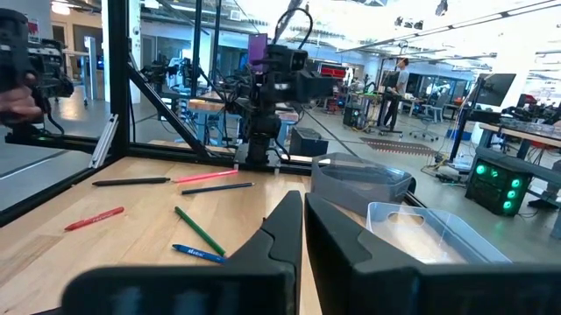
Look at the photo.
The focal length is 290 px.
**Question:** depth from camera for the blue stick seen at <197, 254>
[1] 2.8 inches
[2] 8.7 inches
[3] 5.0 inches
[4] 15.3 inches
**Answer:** [4] 15.3 inches

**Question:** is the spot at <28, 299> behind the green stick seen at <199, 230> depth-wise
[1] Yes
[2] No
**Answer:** [2] No

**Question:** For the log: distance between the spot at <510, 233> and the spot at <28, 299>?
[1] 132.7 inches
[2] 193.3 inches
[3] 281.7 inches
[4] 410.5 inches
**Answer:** [1] 132.7 inches

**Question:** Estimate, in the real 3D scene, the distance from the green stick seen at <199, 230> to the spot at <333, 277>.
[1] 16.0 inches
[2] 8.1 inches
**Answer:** [1] 16.0 inches

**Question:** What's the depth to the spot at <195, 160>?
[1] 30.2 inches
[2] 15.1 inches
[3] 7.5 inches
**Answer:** [1] 30.2 inches

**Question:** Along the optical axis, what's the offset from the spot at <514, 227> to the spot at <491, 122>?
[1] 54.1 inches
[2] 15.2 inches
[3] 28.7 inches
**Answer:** [3] 28.7 inches

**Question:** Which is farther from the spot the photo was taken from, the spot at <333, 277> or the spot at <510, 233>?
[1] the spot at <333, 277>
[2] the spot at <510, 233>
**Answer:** [2] the spot at <510, 233>

